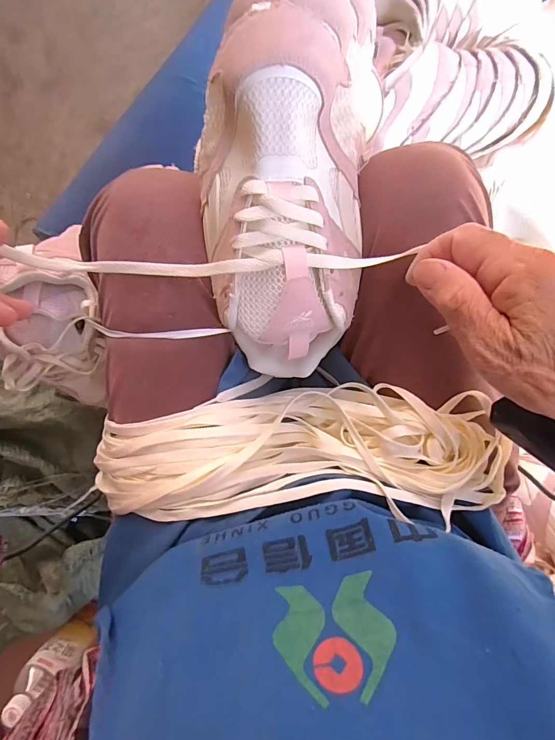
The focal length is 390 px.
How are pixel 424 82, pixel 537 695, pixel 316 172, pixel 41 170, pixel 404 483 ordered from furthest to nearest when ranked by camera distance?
pixel 41 170 > pixel 424 82 > pixel 404 483 > pixel 316 172 > pixel 537 695

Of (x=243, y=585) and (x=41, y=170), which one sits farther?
(x=41, y=170)

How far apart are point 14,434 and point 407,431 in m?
0.588

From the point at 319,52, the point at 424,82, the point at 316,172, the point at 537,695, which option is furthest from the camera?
the point at 424,82

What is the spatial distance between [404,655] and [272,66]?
1.015 ft

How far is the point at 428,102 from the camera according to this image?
56.4 centimetres

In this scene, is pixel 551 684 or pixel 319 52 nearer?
pixel 551 684

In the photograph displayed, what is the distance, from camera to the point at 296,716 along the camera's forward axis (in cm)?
17.7

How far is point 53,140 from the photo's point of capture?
74.1cm

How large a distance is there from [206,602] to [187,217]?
254 millimetres

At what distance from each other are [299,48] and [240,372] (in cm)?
21.6

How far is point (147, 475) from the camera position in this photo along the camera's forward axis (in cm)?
29.9

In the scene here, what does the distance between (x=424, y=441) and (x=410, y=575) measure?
9.6 centimetres

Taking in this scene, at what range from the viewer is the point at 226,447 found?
0.971 ft

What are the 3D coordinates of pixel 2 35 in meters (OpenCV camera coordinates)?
(-0.522, -0.634, 0.733)

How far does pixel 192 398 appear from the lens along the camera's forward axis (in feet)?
0.999

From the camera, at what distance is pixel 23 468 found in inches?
23.11

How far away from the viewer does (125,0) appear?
2.530 ft

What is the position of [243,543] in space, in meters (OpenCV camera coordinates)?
(-0.023, 0.114, 0.256)

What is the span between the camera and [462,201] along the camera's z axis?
256mm

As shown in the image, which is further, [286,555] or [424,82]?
[424,82]

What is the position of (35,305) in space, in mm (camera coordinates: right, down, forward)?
(-233, -62, 372)

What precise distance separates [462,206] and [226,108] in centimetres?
16.2
